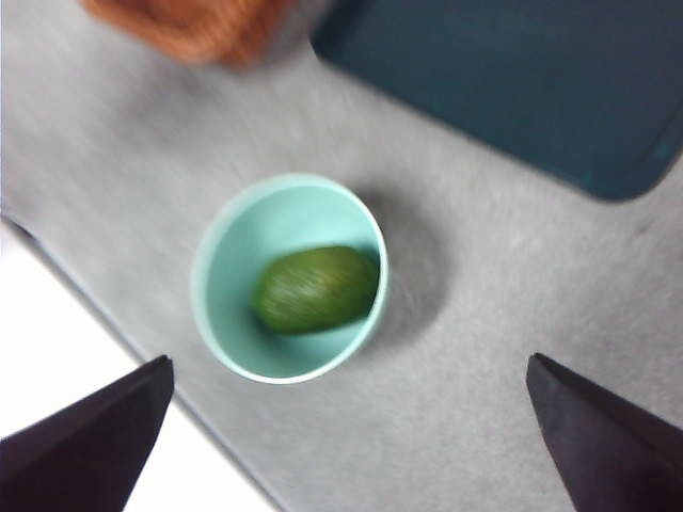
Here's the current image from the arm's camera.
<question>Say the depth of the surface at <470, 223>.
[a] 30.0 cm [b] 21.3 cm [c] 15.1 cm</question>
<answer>a</answer>
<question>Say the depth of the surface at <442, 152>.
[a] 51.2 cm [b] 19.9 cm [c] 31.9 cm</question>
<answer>c</answer>
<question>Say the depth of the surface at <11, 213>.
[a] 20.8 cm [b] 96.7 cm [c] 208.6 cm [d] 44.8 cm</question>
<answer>d</answer>
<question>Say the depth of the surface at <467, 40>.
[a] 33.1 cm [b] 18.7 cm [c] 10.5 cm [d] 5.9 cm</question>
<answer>a</answer>
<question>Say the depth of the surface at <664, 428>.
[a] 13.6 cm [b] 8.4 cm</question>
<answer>b</answer>
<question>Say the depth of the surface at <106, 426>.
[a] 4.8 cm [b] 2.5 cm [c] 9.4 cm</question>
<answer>c</answer>
